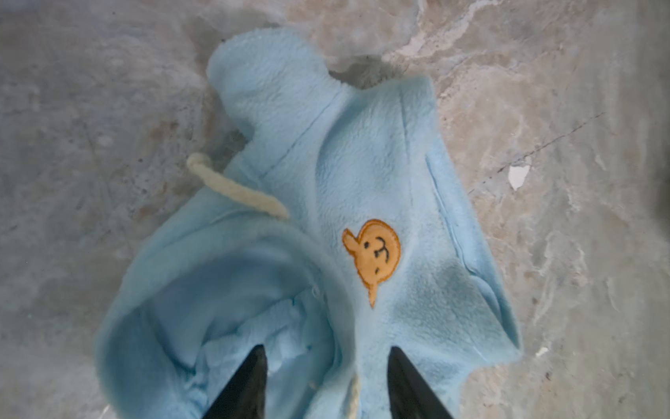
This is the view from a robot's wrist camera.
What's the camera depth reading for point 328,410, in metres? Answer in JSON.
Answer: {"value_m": 0.109}
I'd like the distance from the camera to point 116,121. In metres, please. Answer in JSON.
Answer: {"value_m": 0.108}
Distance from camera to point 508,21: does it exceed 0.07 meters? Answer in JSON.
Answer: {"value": true}
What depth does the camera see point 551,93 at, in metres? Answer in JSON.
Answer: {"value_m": 0.193}
